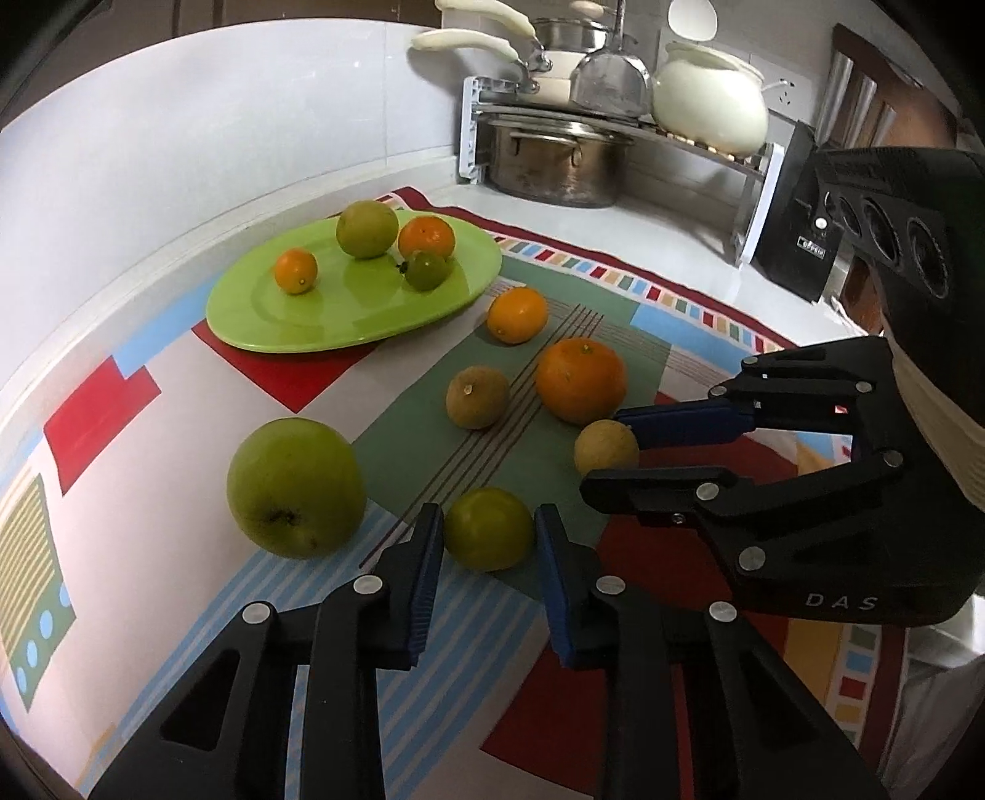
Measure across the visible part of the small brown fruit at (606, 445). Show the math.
Real size ≈ 2.4 cm
Edges: (573, 451), (636, 440)
Apparent size = √((636 - 573)² + (451 - 440)²) = 64 px
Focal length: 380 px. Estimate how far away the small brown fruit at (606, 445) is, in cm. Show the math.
Depth = focal length × real size / apparent size = 380 × 2.4 / 64 = 14.2 cm
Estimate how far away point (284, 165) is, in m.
0.26
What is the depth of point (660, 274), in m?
0.31
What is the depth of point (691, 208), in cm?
49.4
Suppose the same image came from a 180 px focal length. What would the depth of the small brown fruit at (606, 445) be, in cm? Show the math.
Depth = focal length × real size / apparent size = 180 × 2.4 / 64 = 6.8 cm
